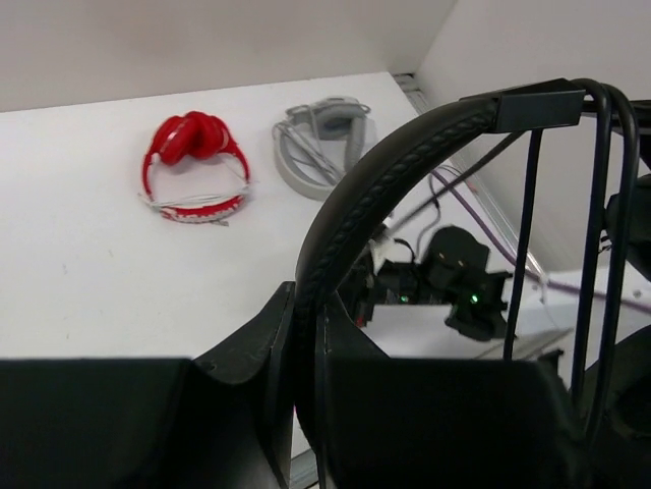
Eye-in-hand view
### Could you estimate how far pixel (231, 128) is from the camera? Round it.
79 cm.

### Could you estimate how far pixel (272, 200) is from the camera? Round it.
74 cm.

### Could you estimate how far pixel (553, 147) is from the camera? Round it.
80 cm.

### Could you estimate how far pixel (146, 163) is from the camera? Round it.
65 cm.

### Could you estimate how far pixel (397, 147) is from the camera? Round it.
10 cm.

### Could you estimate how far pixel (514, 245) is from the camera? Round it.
86 cm.

